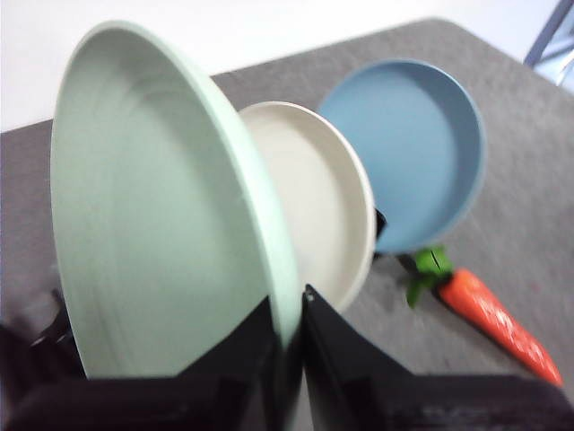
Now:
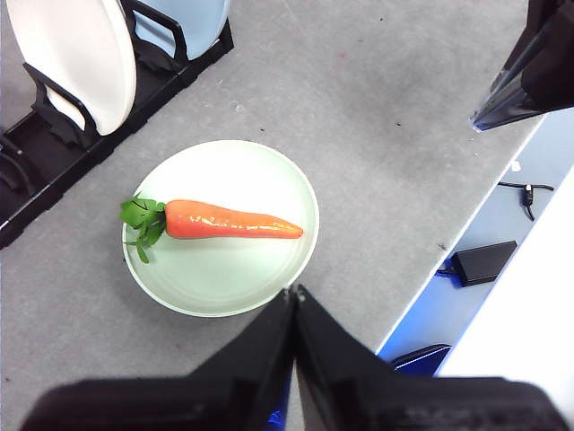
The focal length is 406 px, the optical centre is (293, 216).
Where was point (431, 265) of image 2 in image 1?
out of view
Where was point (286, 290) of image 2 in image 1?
on the gripper
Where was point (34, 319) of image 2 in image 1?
out of view
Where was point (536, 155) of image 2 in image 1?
out of view
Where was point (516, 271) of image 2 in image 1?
out of view
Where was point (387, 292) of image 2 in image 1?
out of view
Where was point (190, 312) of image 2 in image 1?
out of view
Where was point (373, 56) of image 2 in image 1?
[561, 296]
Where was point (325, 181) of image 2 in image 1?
out of view
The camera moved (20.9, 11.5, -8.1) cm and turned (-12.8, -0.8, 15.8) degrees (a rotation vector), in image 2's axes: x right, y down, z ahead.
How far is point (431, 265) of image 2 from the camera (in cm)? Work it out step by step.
In image 1: out of view, so can't triangulate
Depth: about 41.4 cm
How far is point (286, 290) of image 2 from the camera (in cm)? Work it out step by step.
In image 1: it moves with the camera, so can't triangulate
Depth: about 12.5 cm
